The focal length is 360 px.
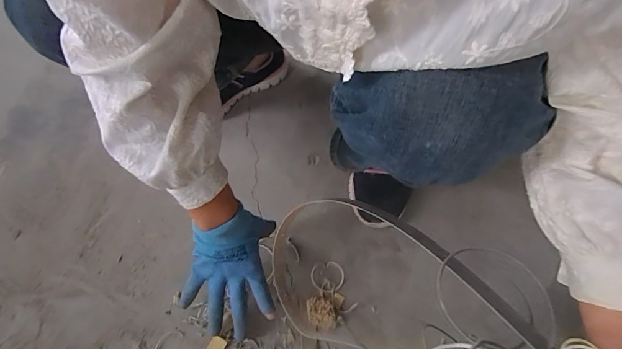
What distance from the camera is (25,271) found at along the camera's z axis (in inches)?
20.85

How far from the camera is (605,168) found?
0.974 ft

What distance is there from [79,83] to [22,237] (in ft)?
1.090

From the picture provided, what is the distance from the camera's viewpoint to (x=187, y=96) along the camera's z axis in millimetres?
337

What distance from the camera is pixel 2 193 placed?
592mm

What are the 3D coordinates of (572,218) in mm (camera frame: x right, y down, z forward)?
(206, 35, 305)

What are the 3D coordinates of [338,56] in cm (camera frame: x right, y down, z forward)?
(1.8, -8.2, 25.7)

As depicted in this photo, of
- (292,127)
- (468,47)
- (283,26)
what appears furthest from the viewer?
(292,127)

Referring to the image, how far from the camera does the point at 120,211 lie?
589mm

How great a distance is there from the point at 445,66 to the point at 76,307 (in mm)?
578

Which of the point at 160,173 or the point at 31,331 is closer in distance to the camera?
the point at 160,173

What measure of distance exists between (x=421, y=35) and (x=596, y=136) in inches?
6.92

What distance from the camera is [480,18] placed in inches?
7.92

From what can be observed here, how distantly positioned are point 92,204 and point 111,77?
1.252 feet

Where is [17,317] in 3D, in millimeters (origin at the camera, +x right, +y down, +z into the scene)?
(-425, 207, 498)

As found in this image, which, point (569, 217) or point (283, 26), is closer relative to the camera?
point (283, 26)

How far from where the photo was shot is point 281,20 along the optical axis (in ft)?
0.763

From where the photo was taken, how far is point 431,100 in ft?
0.794

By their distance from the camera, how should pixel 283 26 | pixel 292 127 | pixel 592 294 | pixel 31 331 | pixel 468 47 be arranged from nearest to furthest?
1. pixel 468 47
2. pixel 283 26
3. pixel 592 294
4. pixel 31 331
5. pixel 292 127

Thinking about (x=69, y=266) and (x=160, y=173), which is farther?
(x=69, y=266)

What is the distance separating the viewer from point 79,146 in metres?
0.648

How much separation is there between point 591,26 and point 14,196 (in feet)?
2.517

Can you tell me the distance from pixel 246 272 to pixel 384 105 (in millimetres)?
319
